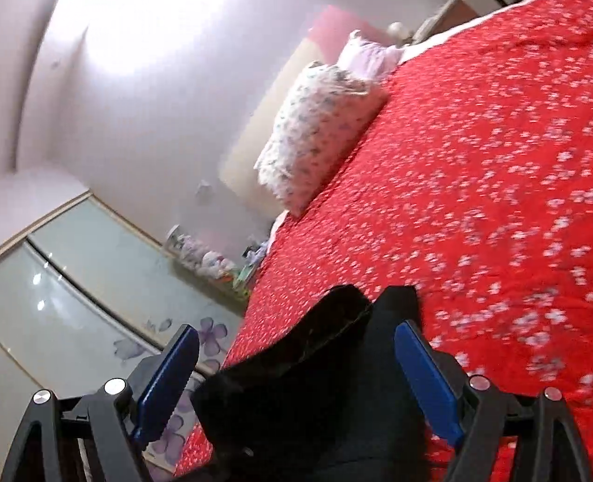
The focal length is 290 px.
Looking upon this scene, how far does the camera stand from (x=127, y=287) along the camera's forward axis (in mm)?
2016

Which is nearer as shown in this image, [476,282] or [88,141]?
[476,282]

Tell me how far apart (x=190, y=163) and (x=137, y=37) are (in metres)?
1.272

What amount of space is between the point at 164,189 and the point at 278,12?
1.692m

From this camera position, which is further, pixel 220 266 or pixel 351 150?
pixel 220 266

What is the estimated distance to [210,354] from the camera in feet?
6.733

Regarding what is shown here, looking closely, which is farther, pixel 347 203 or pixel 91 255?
pixel 91 255

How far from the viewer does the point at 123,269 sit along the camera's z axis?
6.908ft

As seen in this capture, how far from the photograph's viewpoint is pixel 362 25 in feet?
4.495

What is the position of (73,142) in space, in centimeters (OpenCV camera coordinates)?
(-229.6, -103.2, 218.1)

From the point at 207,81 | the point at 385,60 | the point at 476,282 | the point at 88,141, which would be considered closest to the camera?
the point at 476,282

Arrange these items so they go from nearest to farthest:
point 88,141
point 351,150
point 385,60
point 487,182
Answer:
point 487,182 → point 351,150 → point 385,60 → point 88,141

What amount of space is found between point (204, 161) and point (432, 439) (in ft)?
7.400

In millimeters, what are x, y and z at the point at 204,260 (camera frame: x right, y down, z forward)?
(-768, 163, 2326)

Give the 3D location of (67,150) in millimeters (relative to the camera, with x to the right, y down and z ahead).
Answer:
(-2439, -977, 2230)

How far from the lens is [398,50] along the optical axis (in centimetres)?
125.6

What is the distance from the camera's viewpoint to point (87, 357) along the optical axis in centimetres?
144.2

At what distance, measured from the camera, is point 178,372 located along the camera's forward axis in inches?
3.47

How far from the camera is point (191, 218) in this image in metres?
2.363

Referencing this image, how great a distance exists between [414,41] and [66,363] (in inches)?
114.23

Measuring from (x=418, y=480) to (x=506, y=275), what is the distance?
0.472 feet

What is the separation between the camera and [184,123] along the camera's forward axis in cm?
198.3

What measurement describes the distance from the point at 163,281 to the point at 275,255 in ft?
4.675
